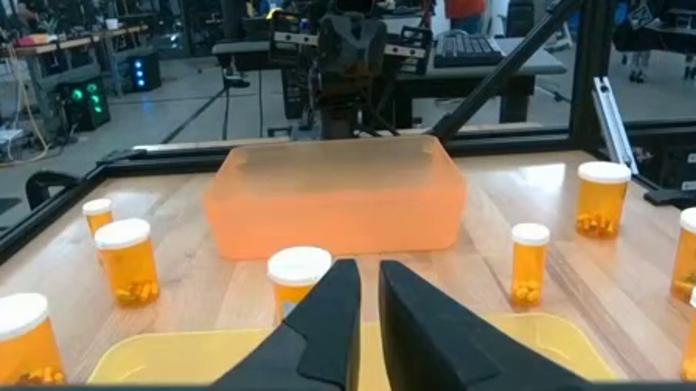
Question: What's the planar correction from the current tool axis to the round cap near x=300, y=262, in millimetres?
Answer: To line the gripper up with the round cap near x=300, y=262 in its own frame, it should move 27 millimetres to the left and 105 millimetres down.

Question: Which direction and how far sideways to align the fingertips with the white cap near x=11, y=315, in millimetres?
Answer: 204 millimetres to the left to line up with the white cap near x=11, y=315.

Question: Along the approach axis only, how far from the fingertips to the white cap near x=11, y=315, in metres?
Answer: 0.168 metres along the approach axis.

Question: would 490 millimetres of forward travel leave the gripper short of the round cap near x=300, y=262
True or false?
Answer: False

